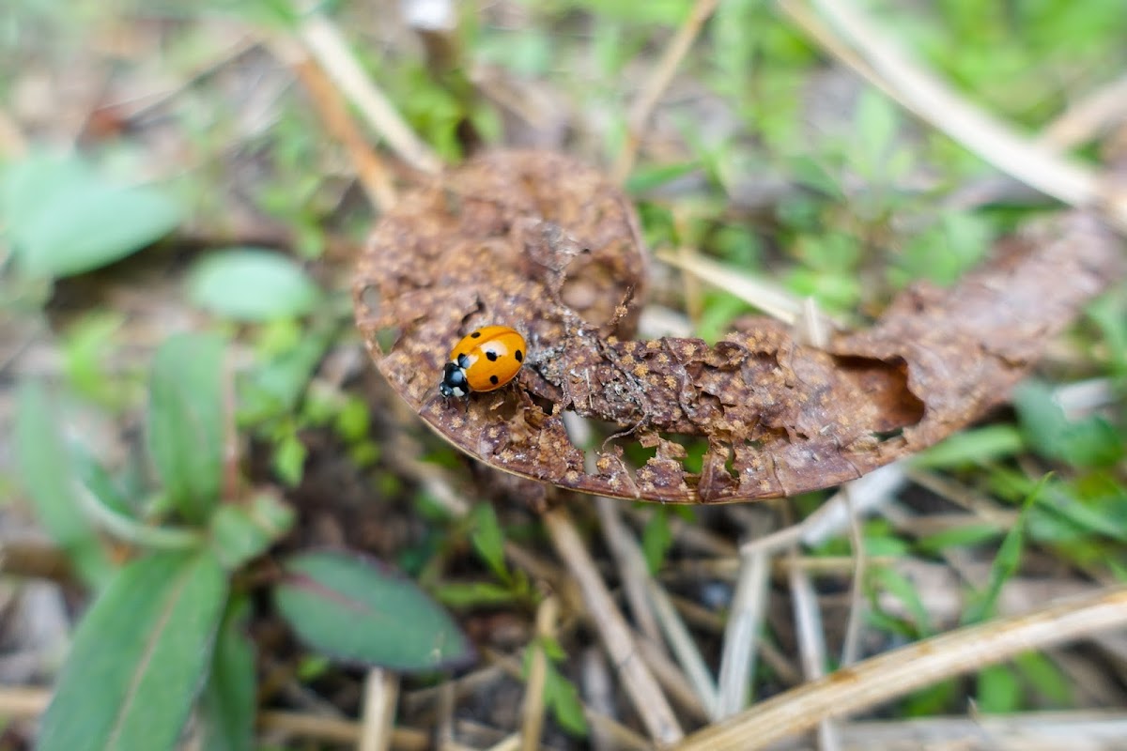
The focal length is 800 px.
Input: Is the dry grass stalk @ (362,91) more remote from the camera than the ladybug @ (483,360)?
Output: yes
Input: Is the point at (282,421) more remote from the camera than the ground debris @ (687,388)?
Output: yes
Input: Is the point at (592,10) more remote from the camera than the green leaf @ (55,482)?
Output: yes
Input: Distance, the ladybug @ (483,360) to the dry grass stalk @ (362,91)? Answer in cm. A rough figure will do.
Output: approx. 6 cm
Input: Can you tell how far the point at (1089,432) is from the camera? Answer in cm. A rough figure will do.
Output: approx. 7 cm
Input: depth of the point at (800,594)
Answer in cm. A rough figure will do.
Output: approx. 7 cm
